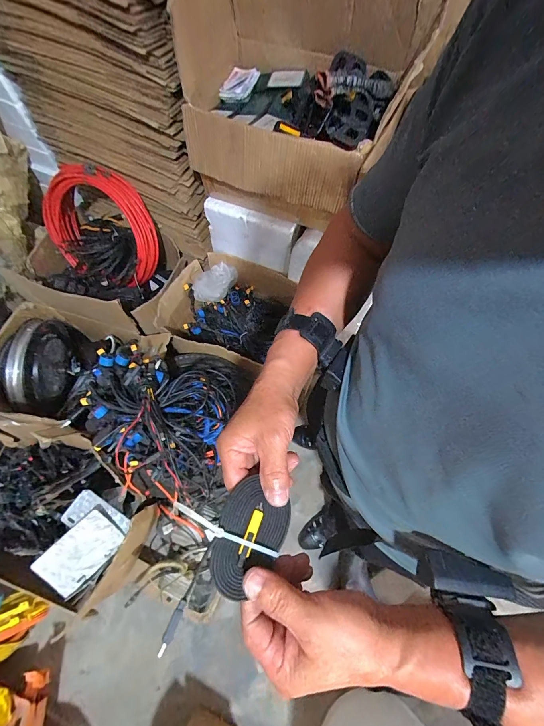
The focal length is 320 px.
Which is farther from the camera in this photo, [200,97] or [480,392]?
[200,97]

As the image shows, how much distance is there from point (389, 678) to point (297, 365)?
256mm

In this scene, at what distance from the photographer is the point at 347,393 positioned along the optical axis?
34.0cm

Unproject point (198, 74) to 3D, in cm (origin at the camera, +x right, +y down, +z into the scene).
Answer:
(-17.8, -69.4, 76.6)

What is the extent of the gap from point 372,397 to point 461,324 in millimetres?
119

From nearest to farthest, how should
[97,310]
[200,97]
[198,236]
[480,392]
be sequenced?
1. [480,392]
2. [200,97]
3. [97,310]
4. [198,236]

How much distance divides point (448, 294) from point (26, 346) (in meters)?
1.071

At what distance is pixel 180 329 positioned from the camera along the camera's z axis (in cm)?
113.1

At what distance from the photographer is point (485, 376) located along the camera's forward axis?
0.187 meters

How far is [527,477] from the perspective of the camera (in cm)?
17.2

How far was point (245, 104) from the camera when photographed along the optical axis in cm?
82.5

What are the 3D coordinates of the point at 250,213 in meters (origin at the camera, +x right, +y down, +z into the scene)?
(-0.061, -0.426, 0.910)

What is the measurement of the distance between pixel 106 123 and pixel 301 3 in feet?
1.800

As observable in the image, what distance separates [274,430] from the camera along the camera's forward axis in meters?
0.291

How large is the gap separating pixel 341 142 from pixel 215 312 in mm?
654

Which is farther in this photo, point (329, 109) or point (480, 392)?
point (329, 109)

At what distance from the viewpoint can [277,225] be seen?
2.955ft

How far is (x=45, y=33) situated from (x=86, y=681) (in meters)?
1.775

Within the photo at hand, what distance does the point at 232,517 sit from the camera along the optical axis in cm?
27.9

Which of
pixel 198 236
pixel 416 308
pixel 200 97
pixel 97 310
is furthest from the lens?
pixel 198 236

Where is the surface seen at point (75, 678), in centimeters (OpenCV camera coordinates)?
(-62.0, 99.4, 100.3)

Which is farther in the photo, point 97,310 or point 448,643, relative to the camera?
point 97,310

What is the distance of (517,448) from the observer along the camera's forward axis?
174 mm
